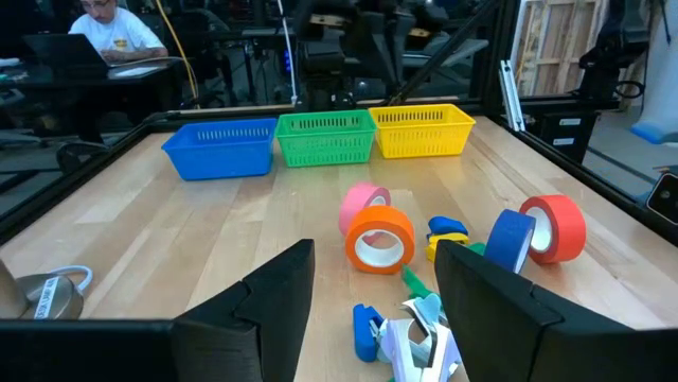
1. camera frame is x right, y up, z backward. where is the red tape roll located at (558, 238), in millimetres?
(186, -37, -292)
